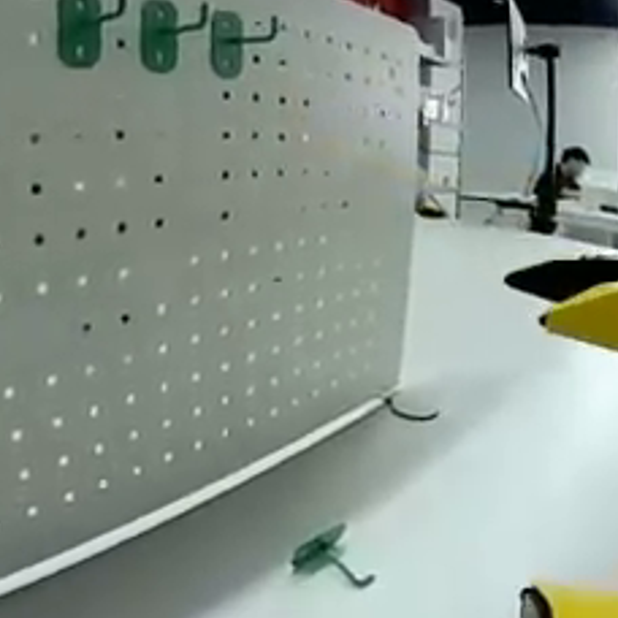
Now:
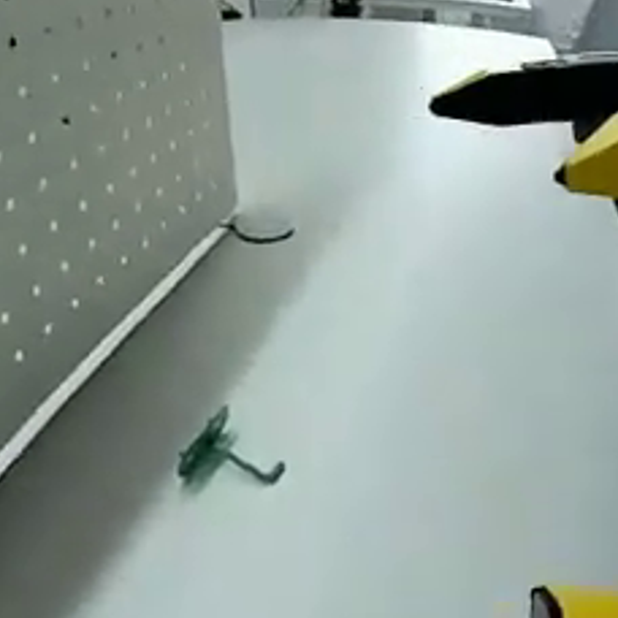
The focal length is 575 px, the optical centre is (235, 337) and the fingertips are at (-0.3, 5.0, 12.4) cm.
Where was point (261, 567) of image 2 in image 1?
out of view
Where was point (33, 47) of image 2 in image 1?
[266, 218]
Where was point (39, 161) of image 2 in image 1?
[250, 305]
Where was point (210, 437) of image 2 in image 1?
[325, 543]
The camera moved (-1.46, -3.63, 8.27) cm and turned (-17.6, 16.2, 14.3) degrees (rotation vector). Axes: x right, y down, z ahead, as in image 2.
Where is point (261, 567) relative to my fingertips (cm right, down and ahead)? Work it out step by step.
Match in image 1: out of view, so can't triangulate
Depth by eye ≈ 24.1 cm
Right of the camera ≈ 1.2 cm
Down from the camera ≈ 10.3 cm
From the fingertips = (right, down, depth) − fingertips = (1.2, 10.3, 24.1) − (-0.3, 5.0, 12.4) = (1.5, 5.3, 11.7) cm
Between the fingers? no
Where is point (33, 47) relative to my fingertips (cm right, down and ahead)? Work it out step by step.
Match in image 1: (266, 218)
Lens distortion: too large to triangulate
Depth by eye ≈ 24.8 cm
Right of the camera ≈ -10.0 cm
Down from the camera ≈ -14.4 cm
From the fingertips = (right, down, depth) − fingertips = (-10.0, -14.4, 24.8) − (-0.3, 5.0, 12.4) = (-9.7, -19.4, 12.4) cm
Between the fingers? no
